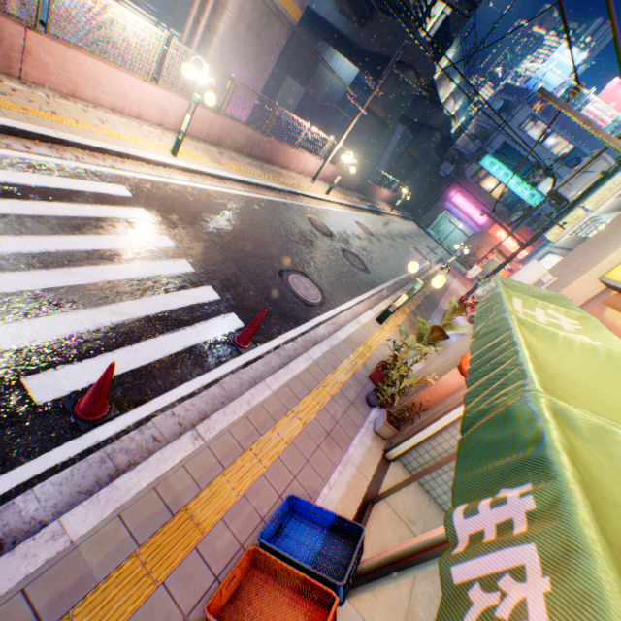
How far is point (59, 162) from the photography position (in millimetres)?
5875

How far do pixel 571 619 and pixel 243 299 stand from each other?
6.18 meters

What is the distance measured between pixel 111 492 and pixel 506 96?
44.7m

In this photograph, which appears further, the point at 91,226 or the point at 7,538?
the point at 91,226

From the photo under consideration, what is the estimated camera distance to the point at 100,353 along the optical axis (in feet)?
12.6

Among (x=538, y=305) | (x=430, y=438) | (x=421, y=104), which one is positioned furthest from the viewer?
(x=421, y=104)

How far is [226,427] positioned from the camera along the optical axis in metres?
3.93

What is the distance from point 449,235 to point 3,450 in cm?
4387

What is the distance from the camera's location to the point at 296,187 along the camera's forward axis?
47.0 ft

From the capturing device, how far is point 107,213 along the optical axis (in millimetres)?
5680

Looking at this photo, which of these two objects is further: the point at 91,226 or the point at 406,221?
the point at 406,221

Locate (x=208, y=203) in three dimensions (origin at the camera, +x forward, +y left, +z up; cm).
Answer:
(839, 277, 290)

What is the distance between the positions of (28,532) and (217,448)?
166 centimetres

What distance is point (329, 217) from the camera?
15000mm

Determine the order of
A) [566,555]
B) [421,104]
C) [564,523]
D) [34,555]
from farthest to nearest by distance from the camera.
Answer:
[421,104] → [34,555] → [564,523] → [566,555]

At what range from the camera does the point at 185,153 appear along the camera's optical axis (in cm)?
926

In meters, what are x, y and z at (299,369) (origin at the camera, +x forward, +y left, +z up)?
(5.55, 0.20, -1.05)

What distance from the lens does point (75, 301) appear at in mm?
4117

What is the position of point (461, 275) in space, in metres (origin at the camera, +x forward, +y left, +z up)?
(28.08, -13.64, 3.20)

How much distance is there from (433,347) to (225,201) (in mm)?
6986

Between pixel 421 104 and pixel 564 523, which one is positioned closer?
pixel 564 523

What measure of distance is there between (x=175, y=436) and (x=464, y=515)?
3603 millimetres

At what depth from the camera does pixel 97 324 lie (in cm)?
408
